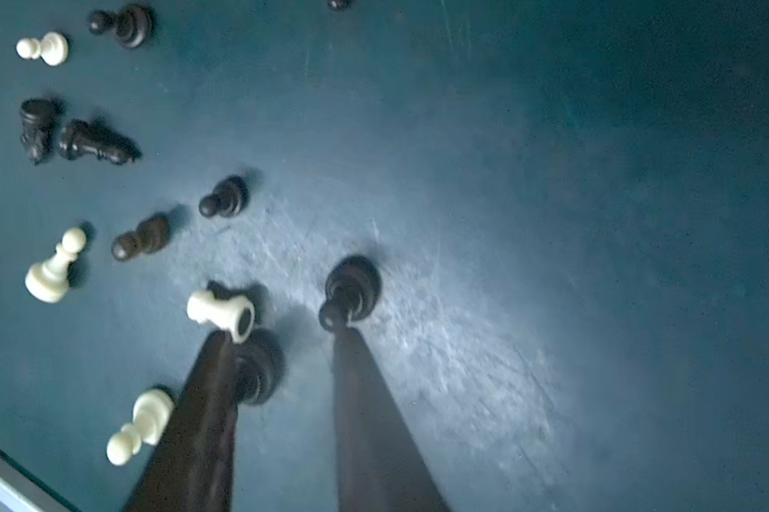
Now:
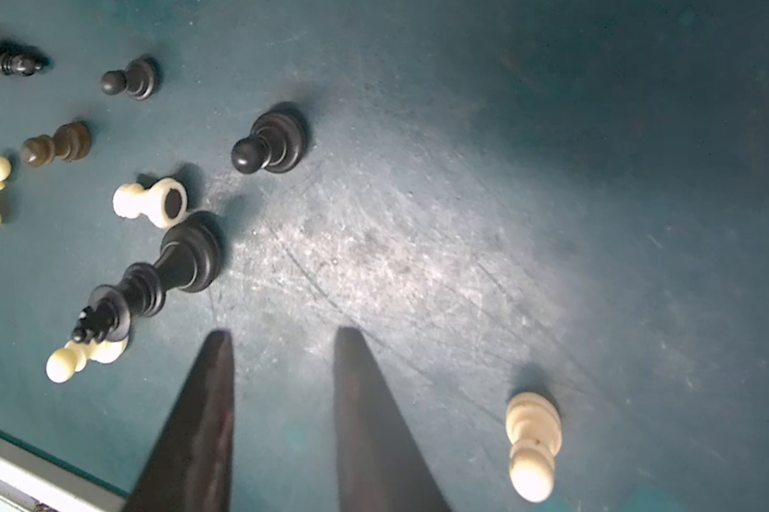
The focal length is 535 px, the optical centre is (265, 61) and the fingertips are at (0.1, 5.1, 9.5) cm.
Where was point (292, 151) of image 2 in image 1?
[365, 304]
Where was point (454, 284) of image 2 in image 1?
[494, 458]
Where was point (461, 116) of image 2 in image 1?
[524, 314]
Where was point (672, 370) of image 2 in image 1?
out of view
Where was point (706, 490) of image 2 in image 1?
out of view
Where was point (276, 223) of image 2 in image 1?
[335, 360]
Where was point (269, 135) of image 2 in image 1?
[350, 294]
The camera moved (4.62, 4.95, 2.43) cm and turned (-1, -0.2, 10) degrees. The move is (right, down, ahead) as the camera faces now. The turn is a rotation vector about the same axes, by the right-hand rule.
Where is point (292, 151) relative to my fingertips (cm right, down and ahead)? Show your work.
Same point in image 1: (365, 304)
Lens distortion: small, but non-square pixels can throw off triangulation
Depth by eye ≈ 19.1 cm
Right of the camera ≈ 0.9 cm
Down from the camera ≈ 3.0 cm
Offset = (right, down, depth) - fingertips = (0.9, 3.0, 19.1) - (0.1, 5.1, 9.5) = (0.8, -2.1, 9.6) cm
Is that point where the fingertips would close? no
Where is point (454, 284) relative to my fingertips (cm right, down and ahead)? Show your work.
Same point in image 1: (494, 458)
Lens distortion: small, but non-square pixels can throw off triangulation
Depth by eye ≈ 17.8 cm
Right of the camera ≈ 6.3 cm
Down from the camera ≈ 6.9 cm
Offset = (right, down, depth) - fingertips = (6.3, 6.9, 17.8) - (0.1, 5.1, 9.5) = (6.2, 1.8, 8.3) cm
Is that point where the fingertips would close? no
